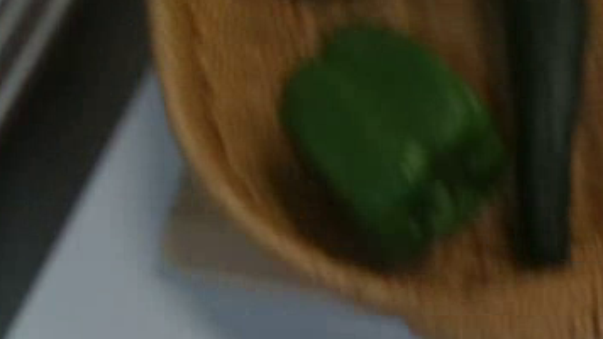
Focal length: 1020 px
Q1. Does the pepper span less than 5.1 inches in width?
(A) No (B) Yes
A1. (B)

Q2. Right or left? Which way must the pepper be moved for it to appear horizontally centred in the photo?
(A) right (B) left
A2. (B)

